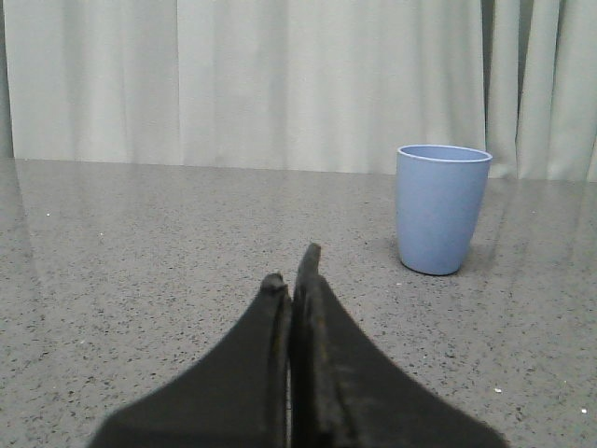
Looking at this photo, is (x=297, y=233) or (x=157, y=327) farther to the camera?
(x=297, y=233)

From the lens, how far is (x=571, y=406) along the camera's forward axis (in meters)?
0.253

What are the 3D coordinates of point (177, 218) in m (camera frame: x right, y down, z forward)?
(-0.142, 0.018, 0.534)

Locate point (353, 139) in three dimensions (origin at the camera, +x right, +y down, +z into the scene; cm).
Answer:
(9.3, -11.0, 79.0)

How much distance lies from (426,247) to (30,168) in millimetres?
655

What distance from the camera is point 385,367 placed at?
7.7 centimetres

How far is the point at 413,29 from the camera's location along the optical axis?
0.727 m

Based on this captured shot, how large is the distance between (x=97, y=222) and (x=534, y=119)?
691mm

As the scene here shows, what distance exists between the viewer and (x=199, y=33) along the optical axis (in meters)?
0.730

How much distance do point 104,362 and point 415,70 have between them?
2.109ft

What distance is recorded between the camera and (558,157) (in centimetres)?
79.3

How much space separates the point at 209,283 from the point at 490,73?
1.977ft

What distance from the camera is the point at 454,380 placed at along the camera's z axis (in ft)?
0.890

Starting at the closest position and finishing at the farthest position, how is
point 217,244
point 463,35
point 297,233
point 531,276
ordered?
1. point 531,276
2. point 217,244
3. point 297,233
4. point 463,35

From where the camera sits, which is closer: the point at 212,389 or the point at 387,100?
the point at 212,389

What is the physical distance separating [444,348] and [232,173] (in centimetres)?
53.2

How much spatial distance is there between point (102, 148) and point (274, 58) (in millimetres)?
340

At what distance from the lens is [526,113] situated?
773 millimetres

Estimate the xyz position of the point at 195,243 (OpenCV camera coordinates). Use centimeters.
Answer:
(-10.5, 4.0, 46.3)

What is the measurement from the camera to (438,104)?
2.528ft

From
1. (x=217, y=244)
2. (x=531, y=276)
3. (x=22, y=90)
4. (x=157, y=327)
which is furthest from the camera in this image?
(x=22, y=90)

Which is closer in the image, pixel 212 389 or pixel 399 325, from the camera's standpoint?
pixel 212 389

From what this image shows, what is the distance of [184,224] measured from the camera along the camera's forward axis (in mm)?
517
